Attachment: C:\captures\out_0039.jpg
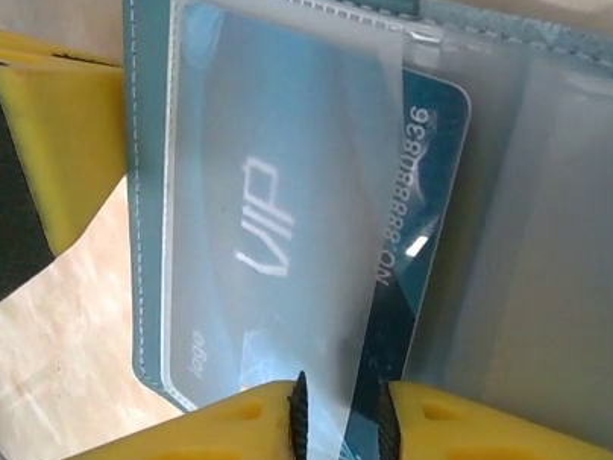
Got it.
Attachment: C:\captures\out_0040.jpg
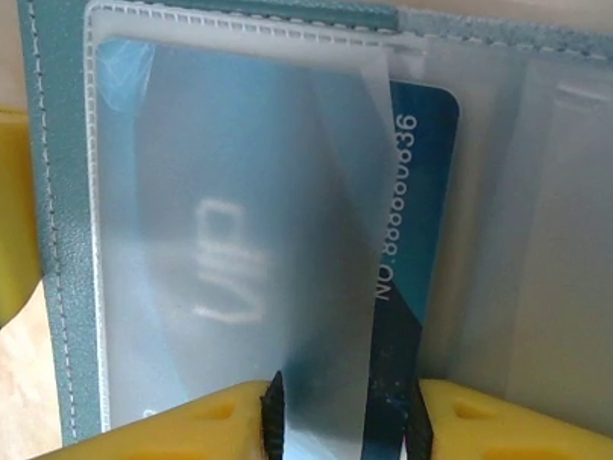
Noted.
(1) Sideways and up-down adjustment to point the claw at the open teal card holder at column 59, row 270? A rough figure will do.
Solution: The in-plane displacement between the gripper axis and the open teal card holder at column 59, row 270 amounts to 2 inches to the left and 1 inch up.
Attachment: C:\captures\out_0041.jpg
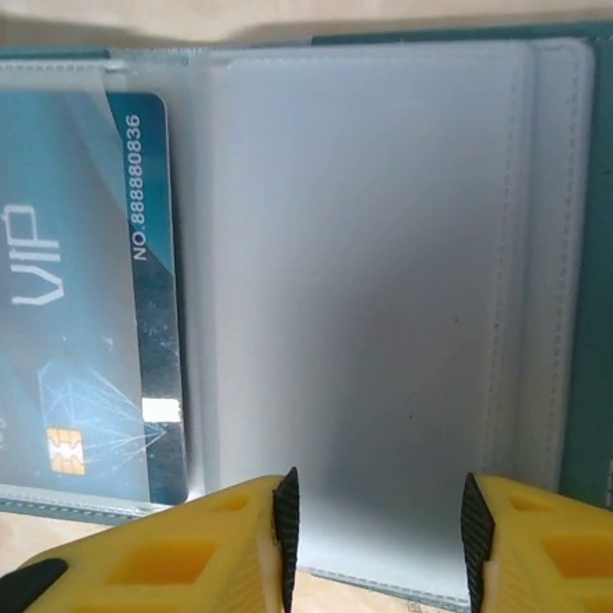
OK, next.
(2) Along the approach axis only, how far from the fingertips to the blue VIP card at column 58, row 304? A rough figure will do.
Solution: Along the gripper's pointing direction, the blue VIP card at column 58, row 304 lies ahead of the fingertips by 1 inch.
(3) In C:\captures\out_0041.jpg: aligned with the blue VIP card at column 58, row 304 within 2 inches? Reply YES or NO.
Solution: NO.
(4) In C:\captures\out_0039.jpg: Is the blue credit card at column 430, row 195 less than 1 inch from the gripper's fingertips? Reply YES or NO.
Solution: NO.
